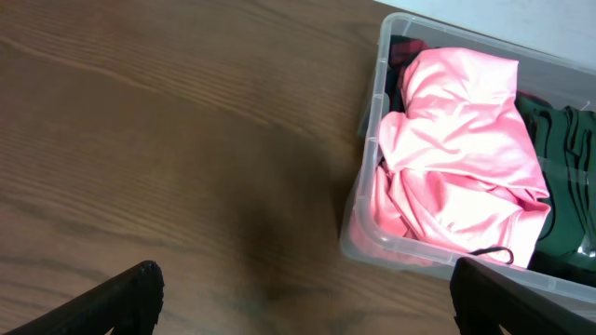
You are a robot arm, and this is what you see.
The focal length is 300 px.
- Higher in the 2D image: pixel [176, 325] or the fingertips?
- the fingertips
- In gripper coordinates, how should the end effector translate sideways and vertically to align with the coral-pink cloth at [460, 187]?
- right 5.0 in, down 1.8 in
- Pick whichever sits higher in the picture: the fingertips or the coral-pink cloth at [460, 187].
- the coral-pink cloth at [460, 187]
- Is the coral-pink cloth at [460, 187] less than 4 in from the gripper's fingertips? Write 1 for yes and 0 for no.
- 0
